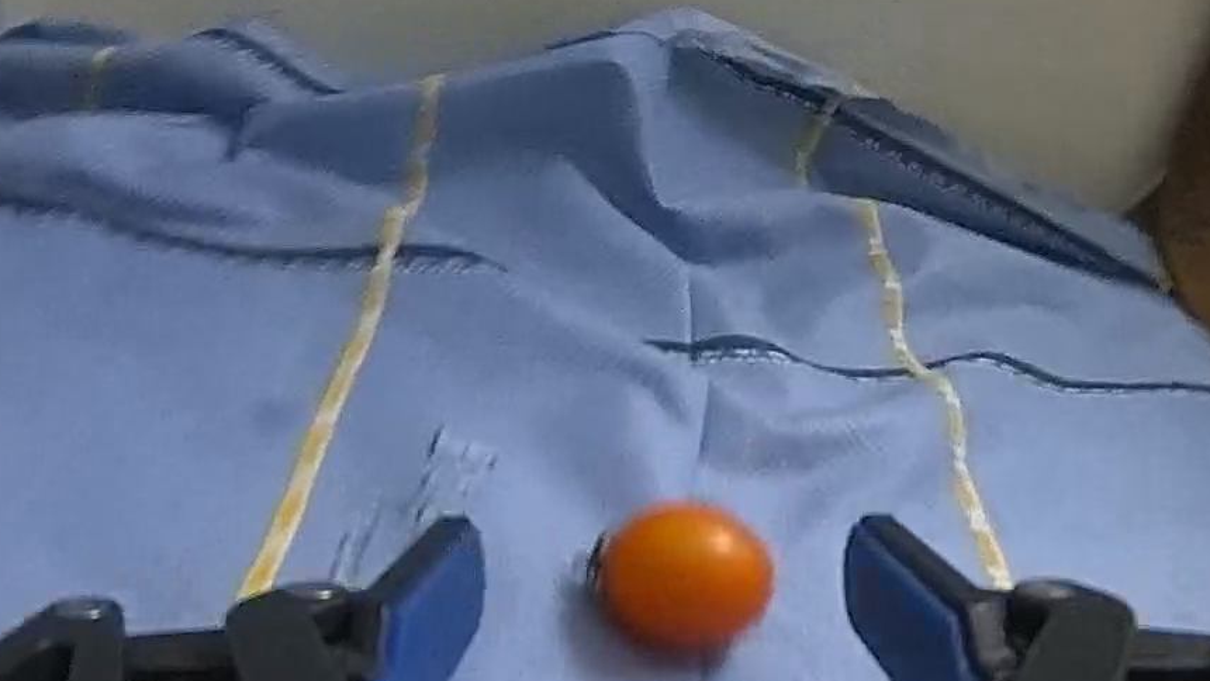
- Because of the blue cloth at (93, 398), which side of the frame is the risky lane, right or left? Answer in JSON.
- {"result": "left"}
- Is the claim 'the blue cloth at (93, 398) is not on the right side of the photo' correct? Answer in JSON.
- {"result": "yes"}
